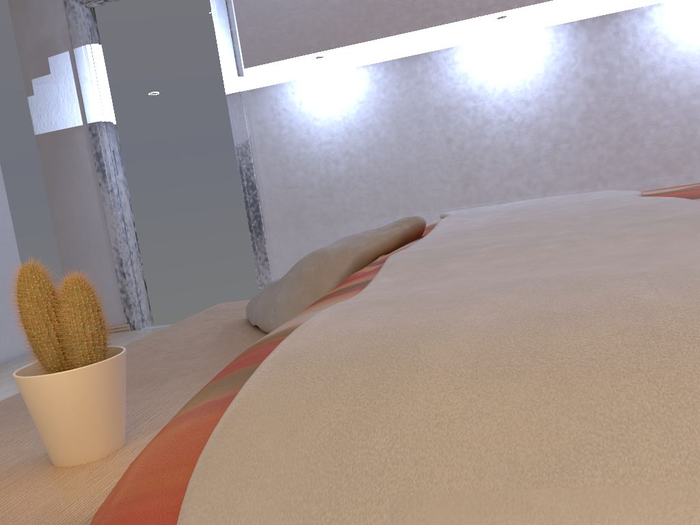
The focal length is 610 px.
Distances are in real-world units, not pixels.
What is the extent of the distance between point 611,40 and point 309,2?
152 cm

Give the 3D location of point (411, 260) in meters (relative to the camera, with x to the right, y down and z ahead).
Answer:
(0.08, 0.00, 0.75)

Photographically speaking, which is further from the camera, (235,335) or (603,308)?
(235,335)

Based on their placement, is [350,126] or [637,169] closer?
[637,169]

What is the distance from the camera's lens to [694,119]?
2.95 metres

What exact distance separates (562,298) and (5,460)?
32.3 inches

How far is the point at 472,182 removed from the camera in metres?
3.23

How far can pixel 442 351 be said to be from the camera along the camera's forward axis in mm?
367

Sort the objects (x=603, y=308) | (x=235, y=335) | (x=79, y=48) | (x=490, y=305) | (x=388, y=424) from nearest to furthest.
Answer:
(x=388, y=424) → (x=603, y=308) → (x=490, y=305) → (x=235, y=335) → (x=79, y=48)

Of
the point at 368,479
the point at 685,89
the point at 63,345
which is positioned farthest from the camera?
the point at 685,89

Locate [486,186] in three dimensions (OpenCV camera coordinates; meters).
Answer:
(0.72, -0.40, 3.22)

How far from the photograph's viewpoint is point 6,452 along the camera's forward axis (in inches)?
35.3

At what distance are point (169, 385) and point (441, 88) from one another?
2.51 metres

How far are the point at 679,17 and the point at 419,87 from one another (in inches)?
50.3

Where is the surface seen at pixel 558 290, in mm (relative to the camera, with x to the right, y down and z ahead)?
(150, 20, 435)

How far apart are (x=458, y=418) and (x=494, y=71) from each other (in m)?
3.09

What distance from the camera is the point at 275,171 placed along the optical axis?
3485mm

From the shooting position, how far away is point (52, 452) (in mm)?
801

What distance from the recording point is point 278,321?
1.38 m

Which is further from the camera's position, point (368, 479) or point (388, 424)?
point (388, 424)

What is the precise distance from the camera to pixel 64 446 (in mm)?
793

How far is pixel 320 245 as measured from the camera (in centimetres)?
348

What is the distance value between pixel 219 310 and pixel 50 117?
8.27ft
